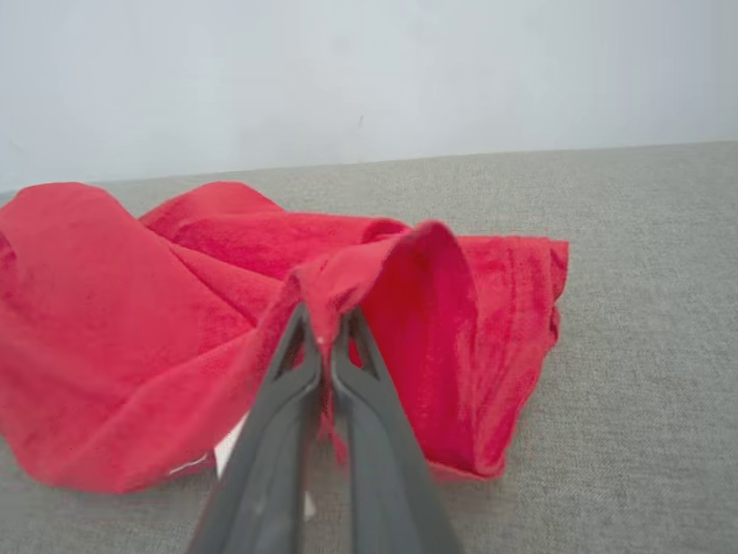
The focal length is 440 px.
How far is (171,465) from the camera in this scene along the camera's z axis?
16.5cm

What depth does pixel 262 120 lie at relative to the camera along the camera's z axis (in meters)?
0.592

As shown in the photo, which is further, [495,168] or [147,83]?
[147,83]

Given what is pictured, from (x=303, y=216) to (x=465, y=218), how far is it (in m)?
0.109

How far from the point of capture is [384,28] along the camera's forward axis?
0.510m

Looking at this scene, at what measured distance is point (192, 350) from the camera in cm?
19.7

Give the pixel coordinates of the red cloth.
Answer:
(343, 284)

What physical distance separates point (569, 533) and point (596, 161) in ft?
0.972

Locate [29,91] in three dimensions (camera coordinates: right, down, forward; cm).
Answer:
(-50.3, -27.6, 63.0)

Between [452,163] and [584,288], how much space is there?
0.196 m

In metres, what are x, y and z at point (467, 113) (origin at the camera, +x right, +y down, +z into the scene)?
(0.116, -0.194, 0.542)

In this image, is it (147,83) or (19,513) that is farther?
(147,83)

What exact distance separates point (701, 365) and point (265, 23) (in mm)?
544

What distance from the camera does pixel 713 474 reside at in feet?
0.496

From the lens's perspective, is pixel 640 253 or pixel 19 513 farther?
pixel 640 253

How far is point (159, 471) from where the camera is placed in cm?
16.6

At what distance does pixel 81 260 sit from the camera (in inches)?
9.66

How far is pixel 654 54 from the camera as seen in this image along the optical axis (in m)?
0.477
